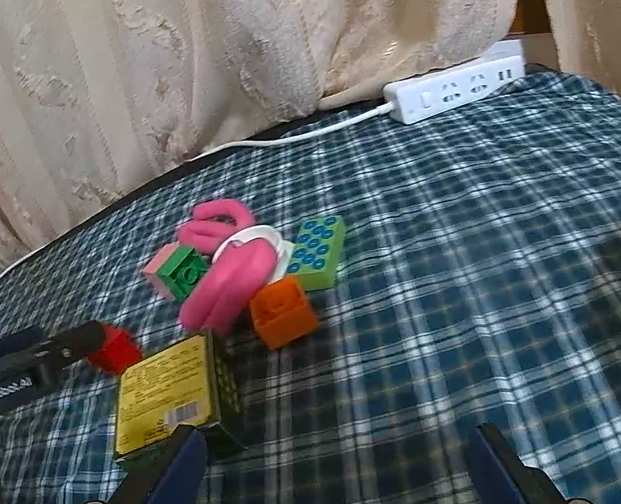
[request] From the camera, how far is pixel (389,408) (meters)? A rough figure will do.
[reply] 0.17 meters from the camera.
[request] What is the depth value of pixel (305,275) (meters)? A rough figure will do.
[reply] Depth: 0.25 meters.
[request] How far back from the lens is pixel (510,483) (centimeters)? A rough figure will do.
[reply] Roughly 7 centimeters from the viewpoint.
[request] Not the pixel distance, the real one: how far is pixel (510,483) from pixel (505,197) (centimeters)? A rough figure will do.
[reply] The distance is about 23 centimeters.
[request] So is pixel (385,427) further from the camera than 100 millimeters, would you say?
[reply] Yep
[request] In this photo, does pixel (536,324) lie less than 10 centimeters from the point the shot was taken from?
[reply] Nope
